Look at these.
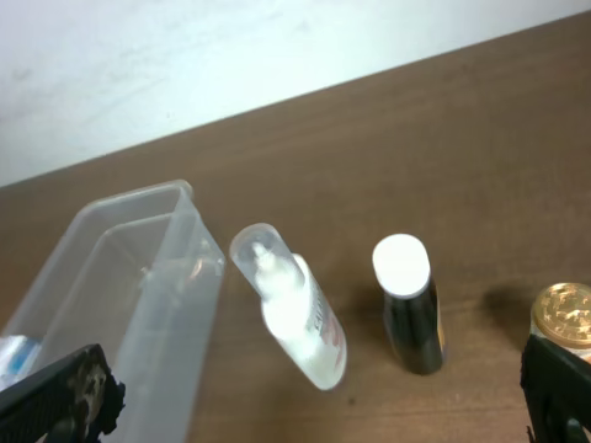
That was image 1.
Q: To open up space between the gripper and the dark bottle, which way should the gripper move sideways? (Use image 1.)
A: Left
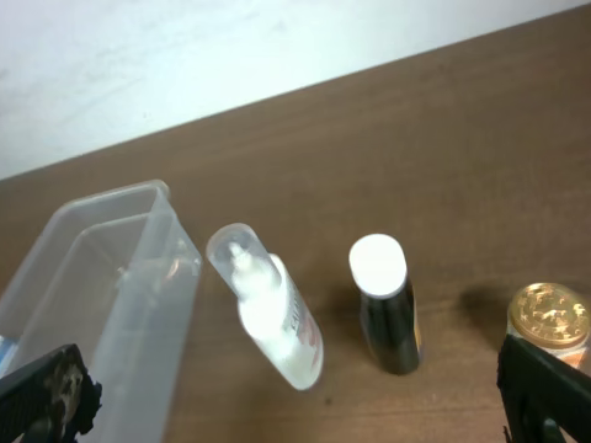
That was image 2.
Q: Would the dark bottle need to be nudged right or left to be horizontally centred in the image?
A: Left
